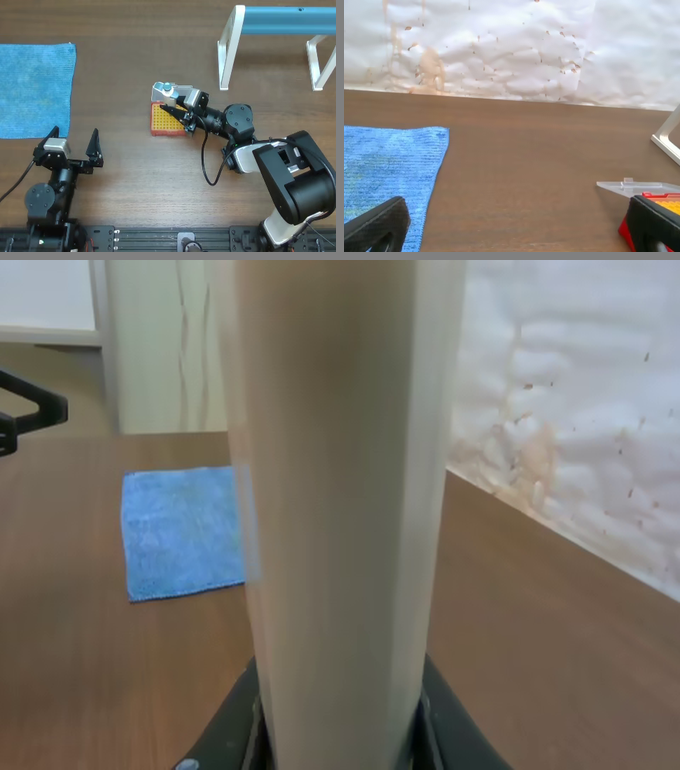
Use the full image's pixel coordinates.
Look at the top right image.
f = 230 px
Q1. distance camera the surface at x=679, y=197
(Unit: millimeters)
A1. About 284 mm

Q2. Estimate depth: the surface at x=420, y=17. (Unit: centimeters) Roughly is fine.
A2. About 51 cm

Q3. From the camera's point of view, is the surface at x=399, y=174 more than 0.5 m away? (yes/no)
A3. No

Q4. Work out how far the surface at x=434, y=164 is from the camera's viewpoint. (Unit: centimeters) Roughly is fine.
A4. About 36 cm

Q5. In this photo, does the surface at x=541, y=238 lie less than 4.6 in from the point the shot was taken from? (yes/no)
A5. No

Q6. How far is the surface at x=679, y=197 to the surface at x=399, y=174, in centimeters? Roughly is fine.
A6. About 38 cm

